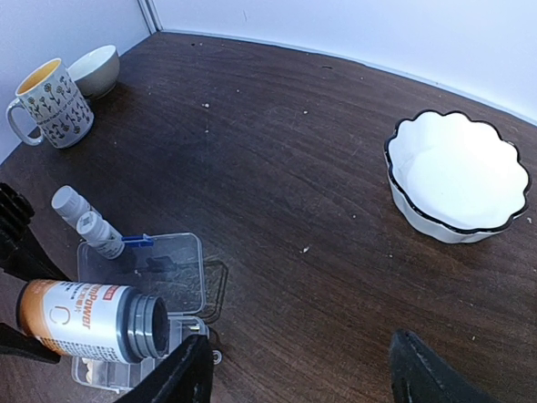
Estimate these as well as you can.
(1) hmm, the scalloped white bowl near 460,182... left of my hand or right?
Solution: I'd say right.
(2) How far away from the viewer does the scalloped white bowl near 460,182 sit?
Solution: That's 27.0 cm.
